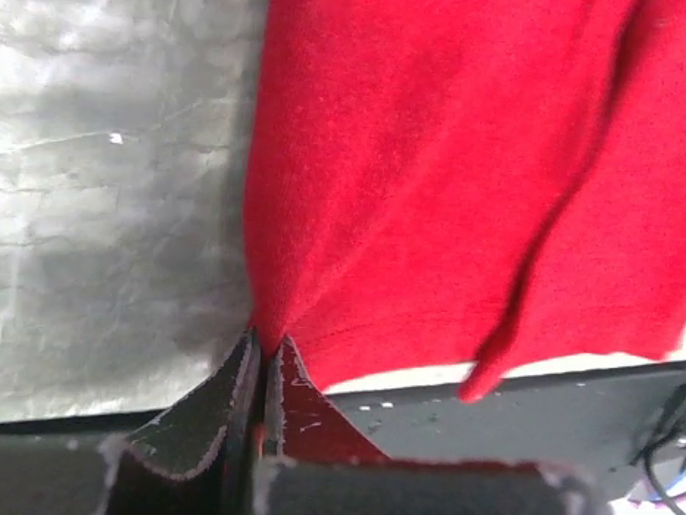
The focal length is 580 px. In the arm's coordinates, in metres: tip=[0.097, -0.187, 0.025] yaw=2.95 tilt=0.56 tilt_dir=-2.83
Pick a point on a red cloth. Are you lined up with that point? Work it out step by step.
Red cloth: pixel (508, 147)
Spot straight below the gripper: (238, 303)
Error right in the picture ≈ 0.086 m
Error up in the picture ≈ 0.033 m
Picture right, in the arm's axes = (cos(yaw), sin(yaw)) = (cos(2.95), sin(2.95)) = (-0.982, 0.190)
Picture up, in the arm's axes = (-sin(yaw), cos(yaw)) = (-0.190, -0.982)
Move = error right × picture right + error up × picture up = 0.086 × (-0.982, 0.190) + 0.033 × (-0.190, -0.982) = (-0.091, -0.016) m
Target = tip + move = (0.097, -0.187) + (-0.091, -0.016) = (0.006, -0.203) m
Length of the move = √((-0.091)² + (-0.016)²) = 0.092 m
Lined up (within 0.02 m)? 0.092 ≥ 0.02, so no
